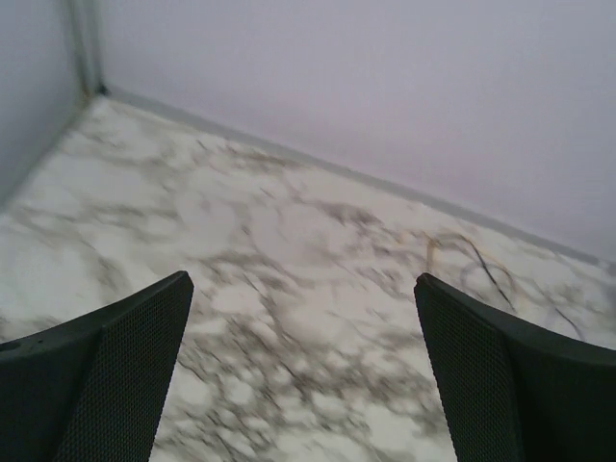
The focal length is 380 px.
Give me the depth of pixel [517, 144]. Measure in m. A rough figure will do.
around 0.54 m
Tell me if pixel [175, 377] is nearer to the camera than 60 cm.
yes
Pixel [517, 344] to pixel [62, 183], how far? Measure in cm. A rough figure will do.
around 48 cm
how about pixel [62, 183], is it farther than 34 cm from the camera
yes
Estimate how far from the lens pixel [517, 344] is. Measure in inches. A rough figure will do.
around 3 in
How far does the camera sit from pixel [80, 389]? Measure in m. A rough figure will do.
around 0.08 m
